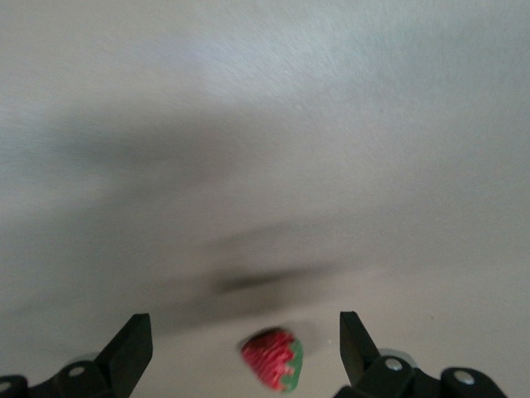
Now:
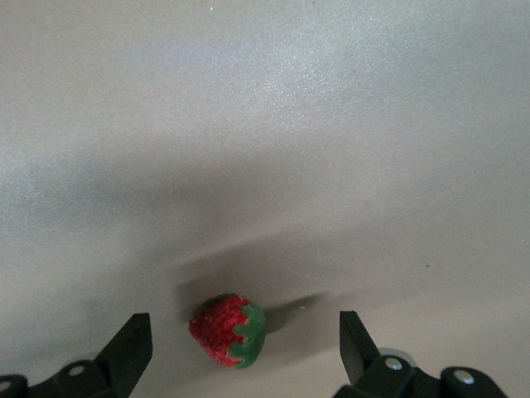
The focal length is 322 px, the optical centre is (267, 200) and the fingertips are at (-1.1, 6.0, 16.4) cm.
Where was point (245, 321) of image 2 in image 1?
[293, 356]
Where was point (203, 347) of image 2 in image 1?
[254, 374]
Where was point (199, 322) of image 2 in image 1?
[254, 352]
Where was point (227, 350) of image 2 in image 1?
[278, 381]
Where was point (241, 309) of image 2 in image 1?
[289, 345]
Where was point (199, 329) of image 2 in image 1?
[254, 359]
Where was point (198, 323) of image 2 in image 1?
[253, 353]
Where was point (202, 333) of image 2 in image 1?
[256, 364]
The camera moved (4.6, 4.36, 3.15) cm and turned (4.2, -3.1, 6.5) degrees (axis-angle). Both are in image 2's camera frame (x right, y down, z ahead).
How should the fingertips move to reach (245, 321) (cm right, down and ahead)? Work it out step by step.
Match in image 1: (293, 356)
Lens distortion: small
Corrected for the turn = (293, 356) rotated by (-4.2, 3.1, -6.5) degrees = (332, 382)
Shift in x = 332 − 245 = 87 px
Pixels from centre = 332 − 267 = 65 px
Depth = (focal length × move right − pixels from centre × move ahead) / shift = (322 × 4.6 − 65 × 3.15) / 87 = (1481.2 − 204.75) / 87 = 1276.45 / 87 = 14.7 cm
Right of the camera = (x − centre x) × depth / focal length = (245 − 267) × 14.7 / 322 = -1.0 cm
Down from the camera = (y − centre y) × depth / focal length = (321 − 200) × 14.7 / 322 = 5.5 cm
From the fingertips = (right, down, depth) − fingertips = (-1.0, 5.5, 14.7) − (-1.1, 6.0, 16.4) = (0.1, -0.5, -1.7) cm
Between the fingers? yes
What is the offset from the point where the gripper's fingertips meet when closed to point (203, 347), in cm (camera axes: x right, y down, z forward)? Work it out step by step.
Match in image 1: (254, 374)
Lens distortion: small
Corrected for the turn = (254, 374) rotated by (-4.2, 3.1, -6.5) degrees = (293, 405)
Shift in x = 293 − 203 = 90 px
Pixels from centre = 293 − 267 = 26 px
Depth = (focal length × move right − pixels from centre × move ahead) / shift = (322 × 4.6 − 26 × 3.15) / 90 = (1481.2 − 81.9) / 90 = 1399.3 / 90 = 15.5 cm
Right of the camera = (x − centre x) × depth / focal length = (203 − 267) × 15.5 / 322 = -3.1 cm
Down from the camera = (y − centre y) × depth / focal length = (347 − 200) × 15.5 / 322 = 7.1 cm
From the fingertips = (right, down, depth) − fingertips = (-3.1, 7.1, 15.5) − (-1.1, 6.0, 16.4) = (-2.0, 1.1, -0.9) cm
Between the fingers? maybe
